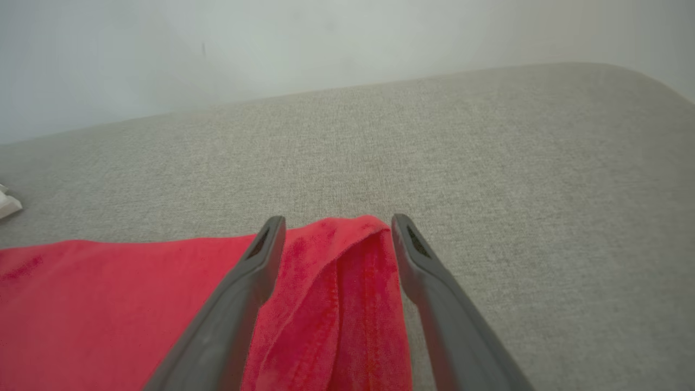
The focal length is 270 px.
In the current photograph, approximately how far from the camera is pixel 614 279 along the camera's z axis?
0.391ft

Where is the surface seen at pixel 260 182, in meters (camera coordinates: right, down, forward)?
(-0.055, -0.008, 0.174)

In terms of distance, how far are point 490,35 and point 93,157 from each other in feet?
1.623

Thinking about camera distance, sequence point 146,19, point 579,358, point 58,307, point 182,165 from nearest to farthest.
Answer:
point 579,358 < point 58,307 < point 182,165 < point 146,19

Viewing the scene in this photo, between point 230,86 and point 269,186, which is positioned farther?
point 230,86

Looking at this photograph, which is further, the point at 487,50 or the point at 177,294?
the point at 487,50

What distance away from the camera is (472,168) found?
16.7 centimetres

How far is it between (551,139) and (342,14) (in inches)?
11.99

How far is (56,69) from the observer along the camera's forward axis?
14.91 inches

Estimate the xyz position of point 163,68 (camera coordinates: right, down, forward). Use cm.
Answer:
(-27.4, -18.9, 39.3)

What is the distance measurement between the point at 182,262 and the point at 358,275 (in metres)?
0.091

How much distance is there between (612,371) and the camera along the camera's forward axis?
98 millimetres

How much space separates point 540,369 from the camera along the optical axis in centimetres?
10.1

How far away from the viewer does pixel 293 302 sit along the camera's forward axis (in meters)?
0.117

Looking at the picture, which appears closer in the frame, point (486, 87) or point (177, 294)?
point (177, 294)

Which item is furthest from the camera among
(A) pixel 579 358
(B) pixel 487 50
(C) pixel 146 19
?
(B) pixel 487 50

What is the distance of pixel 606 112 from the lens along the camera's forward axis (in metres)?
0.200

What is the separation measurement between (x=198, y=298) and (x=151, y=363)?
3.0 centimetres

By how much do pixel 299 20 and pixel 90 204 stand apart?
0.321 meters

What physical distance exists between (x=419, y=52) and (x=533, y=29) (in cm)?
16.6

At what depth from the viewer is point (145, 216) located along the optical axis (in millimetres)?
163

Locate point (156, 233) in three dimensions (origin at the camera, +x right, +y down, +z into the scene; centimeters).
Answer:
(-11.1, 2.3, 15.5)

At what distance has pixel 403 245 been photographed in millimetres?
91
